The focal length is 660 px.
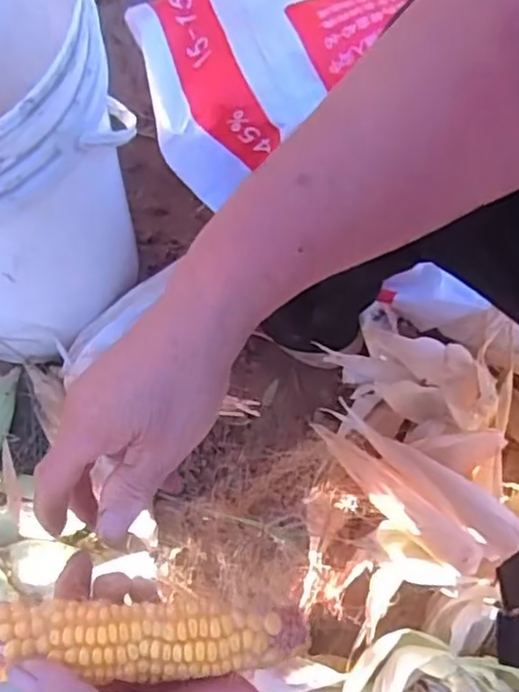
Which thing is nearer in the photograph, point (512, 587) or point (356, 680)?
point (512, 587)

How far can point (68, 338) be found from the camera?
753 mm

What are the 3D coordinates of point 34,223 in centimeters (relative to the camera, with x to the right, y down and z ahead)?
(-19.6, -10.2, 57.9)

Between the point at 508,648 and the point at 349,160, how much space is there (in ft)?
1.08

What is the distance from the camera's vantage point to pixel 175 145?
72.4 cm

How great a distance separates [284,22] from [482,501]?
50.9cm

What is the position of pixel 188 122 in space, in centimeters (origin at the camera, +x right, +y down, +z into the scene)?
(-7.5, -21.9, 70.8)

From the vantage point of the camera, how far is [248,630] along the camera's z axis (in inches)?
11.60

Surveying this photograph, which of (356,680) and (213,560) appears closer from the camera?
(356,680)

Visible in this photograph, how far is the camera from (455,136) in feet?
0.97

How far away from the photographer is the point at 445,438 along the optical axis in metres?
0.68

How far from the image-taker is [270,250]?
0.30 meters

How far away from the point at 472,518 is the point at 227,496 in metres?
0.25

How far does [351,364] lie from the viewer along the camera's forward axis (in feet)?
2.19

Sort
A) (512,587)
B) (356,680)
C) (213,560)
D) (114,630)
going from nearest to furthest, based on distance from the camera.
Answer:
(114,630)
(512,587)
(356,680)
(213,560)

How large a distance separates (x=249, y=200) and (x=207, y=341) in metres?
0.06

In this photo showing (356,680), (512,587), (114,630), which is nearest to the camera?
(114,630)

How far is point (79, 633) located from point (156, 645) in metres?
0.04

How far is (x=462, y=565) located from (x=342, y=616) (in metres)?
0.13

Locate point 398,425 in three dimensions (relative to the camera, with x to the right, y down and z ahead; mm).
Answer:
(146, 90, 716)

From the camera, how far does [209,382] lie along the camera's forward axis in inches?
11.81

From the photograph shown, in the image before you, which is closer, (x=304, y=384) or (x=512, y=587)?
(x=512, y=587)

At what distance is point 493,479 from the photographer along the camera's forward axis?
2.279 feet
